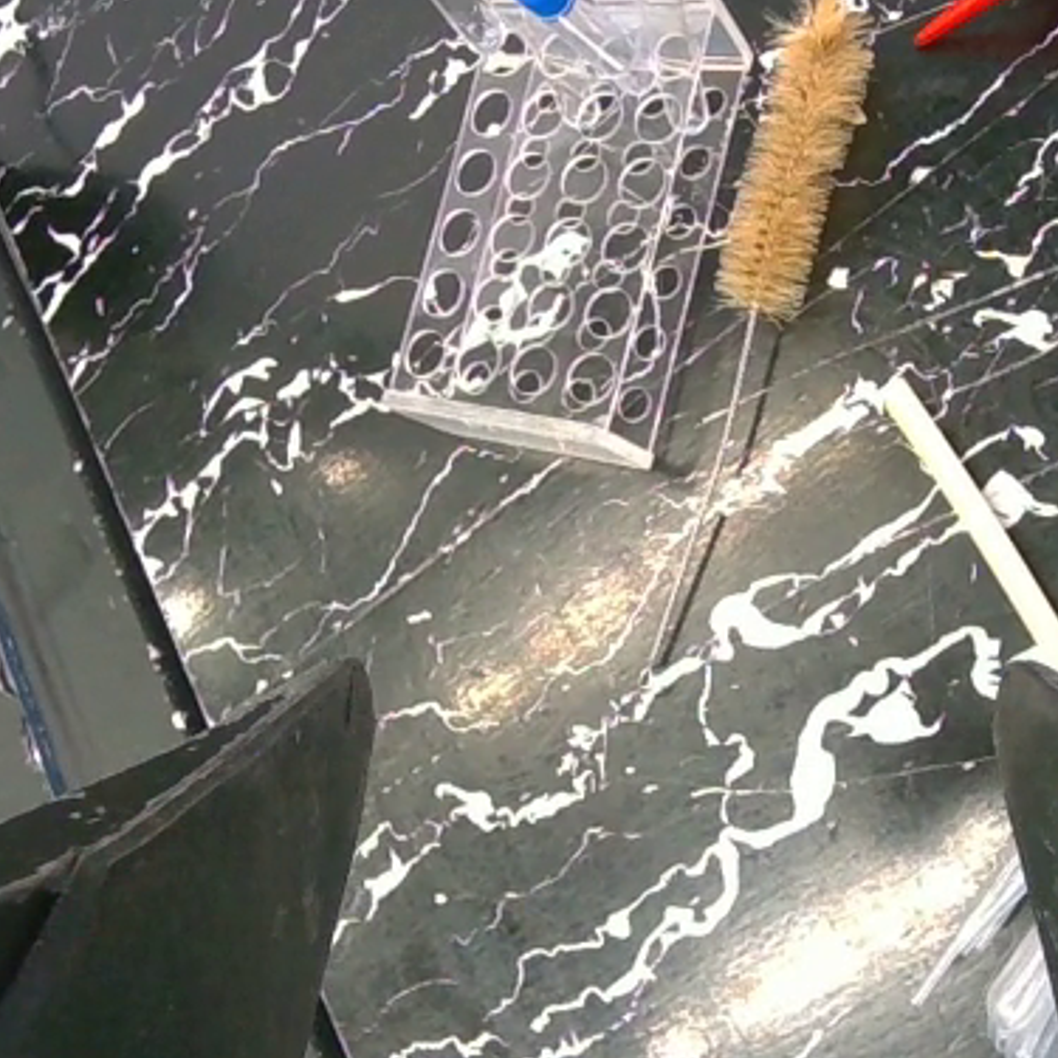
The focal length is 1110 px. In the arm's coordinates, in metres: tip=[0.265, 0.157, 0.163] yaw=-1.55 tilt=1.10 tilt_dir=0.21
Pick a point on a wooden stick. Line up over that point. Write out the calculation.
Wooden stick: pixel (994, 543)
Spot straight below the gripper: (895, 721)
Gap right in the picture ≈ 0.029 m
Gap up in the picture ≈ 0.042 m
Picture right, in the arm's axes = (cos(yaw), sin(yaw)) = (cos(-1.55), sin(-1.55)) = (0.021, -1.000)
Picture up, in the arm's axes = (-sin(yaw), cos(yaw)) = (1.000, 0.021)
Move = gap right × picture right + gap up × picture up = 0.029 × (0.021, -1.000) + 0.042 × (1.000, 0.021) = (0.043, -0.028) m
New position = tip + move = (0.265, 0.157) + (0.043, -0.028) = (0.308, 0.129) m
Distance to move = √(0.043² + (-0.028)²) = 0.051 m
Lined up before the move (within 0.02 m)? 0.051 ≥ 0.02, so no
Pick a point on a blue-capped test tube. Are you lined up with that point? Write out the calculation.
Blue-capped test tube: pixel (661, 29)
Spot straight below the gripper: (895, 721)
Gap right in the picture ≈ -0.051 m
Gap up in the picture ≈ 0.194 m
Picture right, in the arm's axes = (cos(yaw), sin(yaw)) = (cos(-1.55), sin(-1.55)) = (0.021, -1.000)
Picture up, in the arm's axes = (-sin(yaw), cos(yaw)) = (1.000, 0.021)
Move = gap right × picture right + gap up × picture up = -0.051 × (0.021, -1.000) + 0.194 × (1.000, 0.021) = (0.193, 0.055) m
New position = tip + move = (0.265, 0.157) + (0.193, 0.055) = (0.458, 0.212) m
Distance to move = √(0.193² + 0.055²) = 0.201 m
Lined up (within 0.02 m)? 0.201 ≥ 0.02, so no
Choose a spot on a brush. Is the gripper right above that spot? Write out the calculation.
Brush: pixel (811, 119)
Spot straight below the gripper: (895, 721)
Gap right in the picture ≈ -0.012 m
Gap up in the picture ≈ 0.164 m
Picture right, in the arm's axes = (cos(yaw), sin(yaw)) = (cos(-1.55), sin(-1.55)) = (0.021, -1.000)
Picture up, in the arm's axes = (-sin(yaw), cos(yaw)) = (1.000, 0.021)
Move = gap right × picture right + gap up × picture up = -0.012 × (0.021, -1.000) + 0.164 × (1.000, 0.021) = (0.164, 0.015) m
New position = tip + move = (0.265, 0.157) + (0.164, 0.015) = (0.429, 0.172) m
Distance to move = √(0.164² + 0.015²) = 0.165 m
Lined up (within 0.02 m)? 0.165 ≥ 0.02, so no
